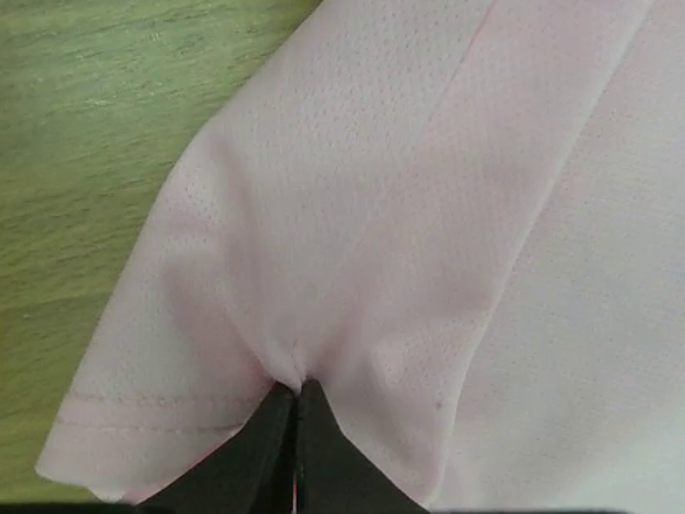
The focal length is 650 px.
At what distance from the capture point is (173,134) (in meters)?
0.13

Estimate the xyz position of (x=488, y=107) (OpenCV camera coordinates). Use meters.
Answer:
(0.030, -0.030, 0.136)

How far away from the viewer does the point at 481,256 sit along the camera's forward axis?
0.14 m

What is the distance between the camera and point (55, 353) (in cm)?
14.9

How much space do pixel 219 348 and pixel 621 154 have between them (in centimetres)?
9.9

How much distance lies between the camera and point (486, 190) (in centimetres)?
14.0

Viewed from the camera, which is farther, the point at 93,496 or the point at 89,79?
the point at 93,496

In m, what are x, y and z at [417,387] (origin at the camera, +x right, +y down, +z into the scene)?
(0.018, 0.031, 0.151)

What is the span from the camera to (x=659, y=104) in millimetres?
136

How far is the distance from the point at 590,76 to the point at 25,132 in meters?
0.12

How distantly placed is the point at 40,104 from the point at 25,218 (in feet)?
0.08

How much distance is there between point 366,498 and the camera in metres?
0.08

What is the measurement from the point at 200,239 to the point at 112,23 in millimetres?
46

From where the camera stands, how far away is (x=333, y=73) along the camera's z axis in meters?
0.13

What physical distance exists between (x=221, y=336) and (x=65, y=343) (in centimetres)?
3.7

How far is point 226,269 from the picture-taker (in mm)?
146

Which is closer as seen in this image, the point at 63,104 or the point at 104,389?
the point at 63,104

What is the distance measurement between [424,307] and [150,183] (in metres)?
0.07

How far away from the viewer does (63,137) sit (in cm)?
13.4

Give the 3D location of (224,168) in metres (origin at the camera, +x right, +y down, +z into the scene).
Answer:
(-0.025, -0.018, 0.138)

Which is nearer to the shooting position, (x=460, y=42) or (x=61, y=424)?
(x=460, y=42)
